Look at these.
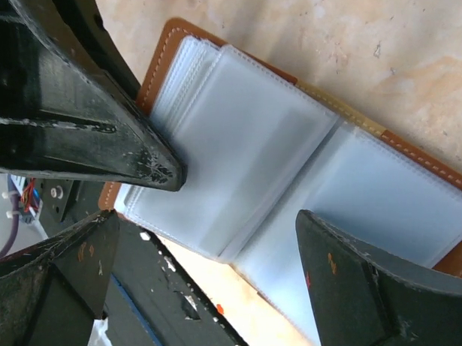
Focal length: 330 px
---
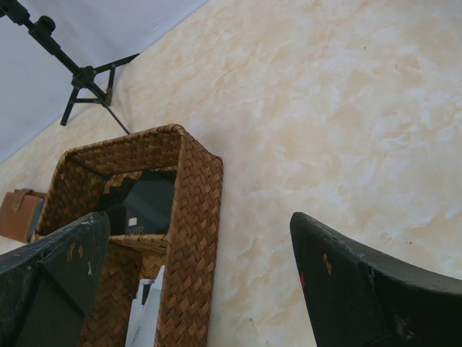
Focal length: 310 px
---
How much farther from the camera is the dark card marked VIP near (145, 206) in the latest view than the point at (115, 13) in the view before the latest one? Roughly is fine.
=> 10 centimeters
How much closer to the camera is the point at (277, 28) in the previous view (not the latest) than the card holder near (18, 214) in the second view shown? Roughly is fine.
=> 28 centimeters
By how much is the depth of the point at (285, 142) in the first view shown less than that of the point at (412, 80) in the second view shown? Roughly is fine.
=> 16 centimeters
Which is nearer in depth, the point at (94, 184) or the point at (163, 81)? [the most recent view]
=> the point at (94, 184)
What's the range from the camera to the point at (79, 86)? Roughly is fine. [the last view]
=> 47 centimeters
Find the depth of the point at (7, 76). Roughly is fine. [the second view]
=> 50 centimeters
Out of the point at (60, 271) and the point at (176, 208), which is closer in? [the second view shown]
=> the point at (60, 271)
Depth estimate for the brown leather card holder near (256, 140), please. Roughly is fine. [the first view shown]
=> 14 centimeters
